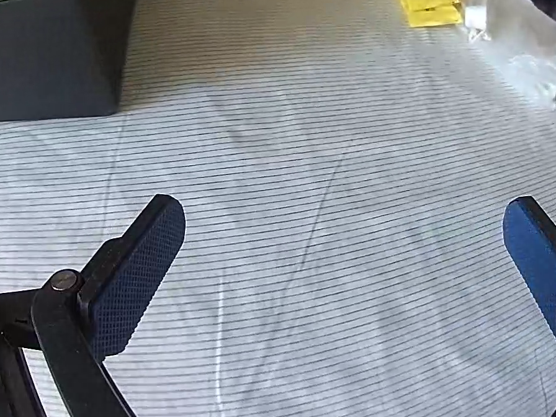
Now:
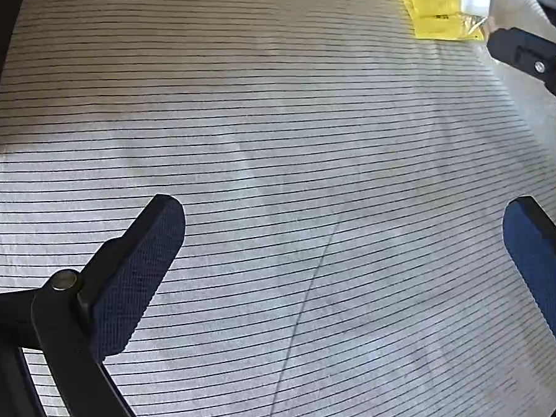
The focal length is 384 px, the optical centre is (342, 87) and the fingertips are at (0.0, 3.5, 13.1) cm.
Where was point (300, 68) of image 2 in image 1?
[326, 51]
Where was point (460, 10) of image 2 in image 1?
[444, 3]
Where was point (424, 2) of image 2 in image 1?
[415, 0]
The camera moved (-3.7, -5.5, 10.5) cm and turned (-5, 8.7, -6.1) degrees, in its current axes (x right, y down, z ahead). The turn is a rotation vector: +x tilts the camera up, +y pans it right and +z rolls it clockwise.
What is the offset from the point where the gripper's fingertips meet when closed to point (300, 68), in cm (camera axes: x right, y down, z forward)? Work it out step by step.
Match in image 1: (326, 51)
Lens distortion: small
With the camera's turn undone = (326, 51) rotated by (5, -8.7, 6.1) degrees = (272, 11)
Shift in y = 11 − 68 = -57 px
Pixels from centre = 11 − 87 = -76 px
Depth = (focal length × move down − pixels from centre × move ahead) / shift = (384 × (-5.5) − (-76) × 10.5) / (-57) = (-2112 − (-798)) / (-57) = -1314 / (-57) = 23.1 cm
Right of the camera = (x − centre x) × depth / focal length = (300 − 342) × 23.1 / 384 = -2.5 cm
Down from the camera = (y − centre y) × depth / focal length = (68 − 87) × 23.1 / 384 = -1.1 cm
Offset = (right, down, depth) − fingertips = (-2.5, -1.1, 23.1) − (0.0, 3.5, 13.1) = (-2.5, -4.6, 10.0) cm
Is that point where the fingertips would close? no
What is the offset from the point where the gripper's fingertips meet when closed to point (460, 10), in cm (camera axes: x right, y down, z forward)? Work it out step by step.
Match in image 1: (444, 3)
Lens distortion: small
With the camera's turn undone = (444, 3) rotated by (5, -8.7, 6.1) degrees = (395, -22)
Shift in x = 395 − 460 = -65 px
Pixels from centre = 395 − 342 = 53 px
Depth = (focal length × move right − pixels from centre × move ahead) / shift = (384 × (-3.7) − 53 × 10.5) / (-65) = (-1420.8 − 556.5) / (-65) = -1977.3 / (-65) = 30.4 cm
Right of the camera ≈ 9.8 cm
Down from the camera ≈ -6.4 cm
Offset = (right, down, depth) − fingertips = (9.8, -6.4, 30.4) − (0.0, 3.5, 13.1) = (9.8, -9.9, 17.3) cm
Is that point where the fingertips would close? no
